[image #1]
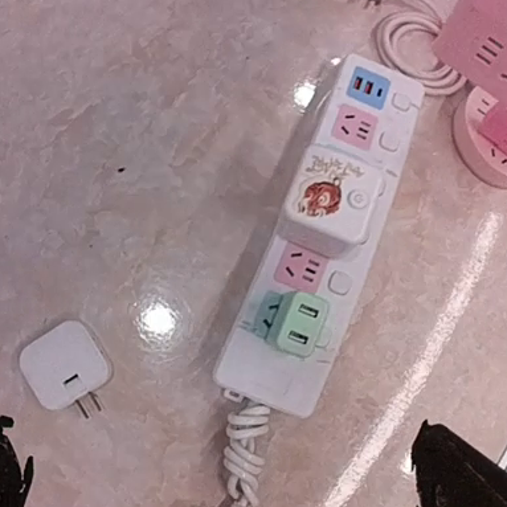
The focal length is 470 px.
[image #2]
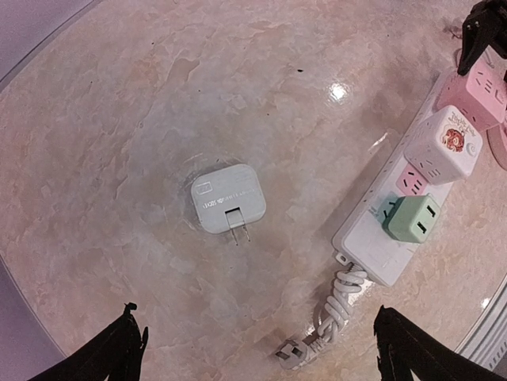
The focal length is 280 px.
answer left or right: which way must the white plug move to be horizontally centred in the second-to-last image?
right
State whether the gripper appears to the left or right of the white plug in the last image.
left
